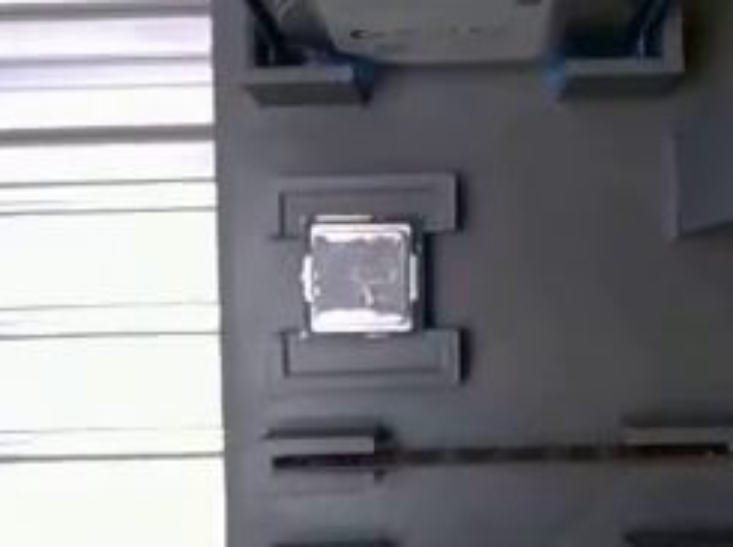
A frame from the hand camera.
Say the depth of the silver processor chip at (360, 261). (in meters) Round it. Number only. 0.36
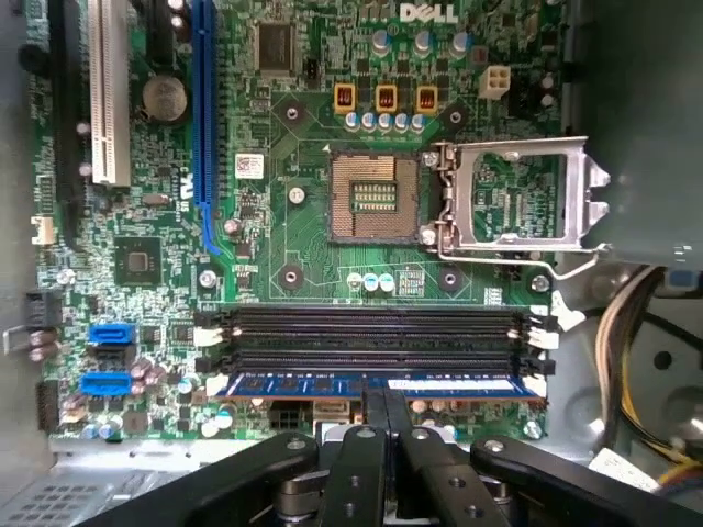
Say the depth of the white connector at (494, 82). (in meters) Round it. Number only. 0.19
